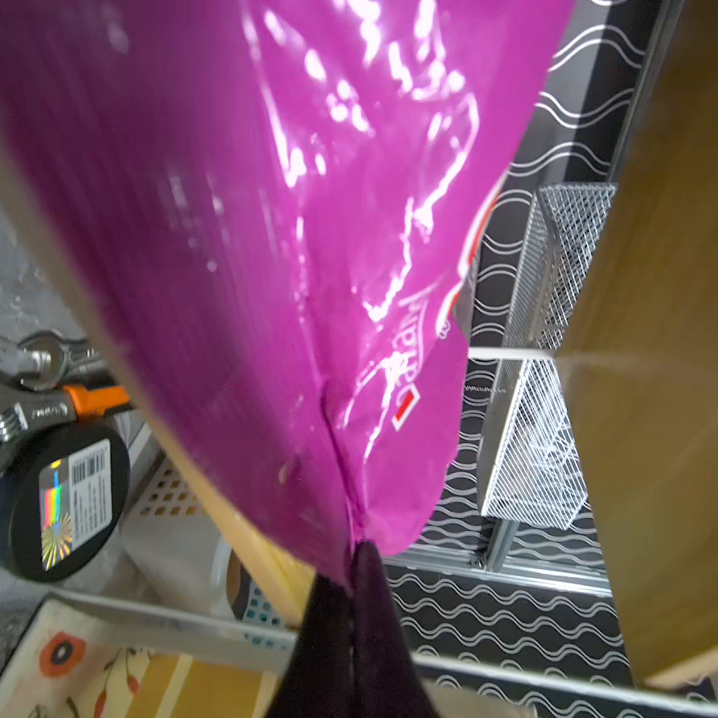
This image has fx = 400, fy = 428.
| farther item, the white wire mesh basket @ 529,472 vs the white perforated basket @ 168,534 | white wire mesh basket |
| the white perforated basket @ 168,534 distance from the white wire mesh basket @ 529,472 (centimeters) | 36.5 |
